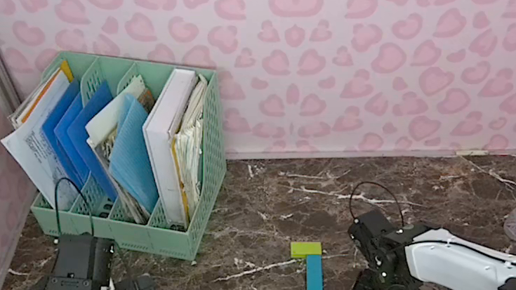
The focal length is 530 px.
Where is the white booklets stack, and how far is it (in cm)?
(172, 125), 90.7 cm
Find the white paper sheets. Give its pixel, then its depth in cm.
(24, 140), 93.8 cm
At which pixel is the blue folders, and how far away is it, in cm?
(69, 119), 98.9 cm
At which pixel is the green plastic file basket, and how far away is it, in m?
(120, 150), 0.918 m
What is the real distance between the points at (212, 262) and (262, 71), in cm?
41.1
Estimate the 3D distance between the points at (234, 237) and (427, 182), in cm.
45.7
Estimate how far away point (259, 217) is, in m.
1.13
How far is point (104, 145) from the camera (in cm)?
93.3
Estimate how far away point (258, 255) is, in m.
1.06
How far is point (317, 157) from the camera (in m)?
1.24
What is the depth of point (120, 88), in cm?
98.9
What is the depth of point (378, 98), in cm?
115.4
